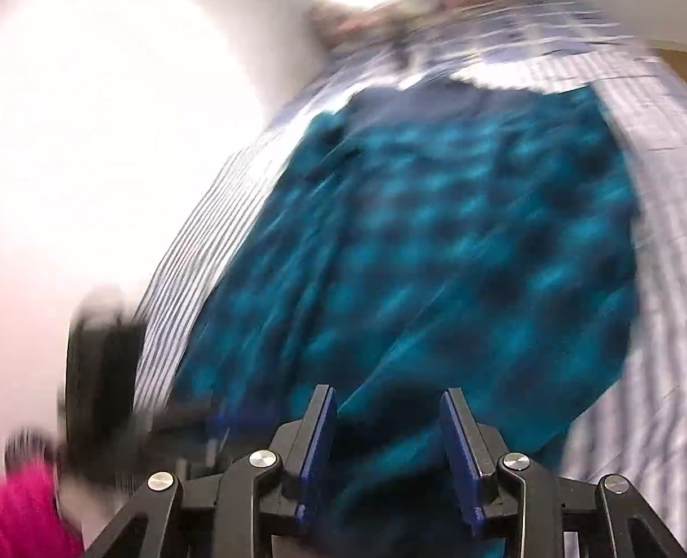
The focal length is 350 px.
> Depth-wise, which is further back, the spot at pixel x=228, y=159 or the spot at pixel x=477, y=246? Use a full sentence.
When the spot at pixel x=228, y=159 and the spot at pixel x=477, y=246 are compared by camera distance, the farther is the spot at pixel x=228, y=159.
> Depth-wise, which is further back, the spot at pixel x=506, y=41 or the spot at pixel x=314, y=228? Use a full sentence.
When the spot at pixel x=506, y=41 and the spot at pixel x=314, y=228 are compared by camera distance, the farther is the spot at pixel x=506, y=41.
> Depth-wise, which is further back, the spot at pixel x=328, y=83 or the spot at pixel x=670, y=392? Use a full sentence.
When the spot at pixel x=328, y=83 and the spot at pixel x=670, y=392 are compared by camera distance, the farther is the spot at pixel x=328, y=83.
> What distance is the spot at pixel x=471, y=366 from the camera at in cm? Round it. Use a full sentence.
Relative to the camera, the spot at pixel x=471, y=366 sits at a depth of 21 cm.
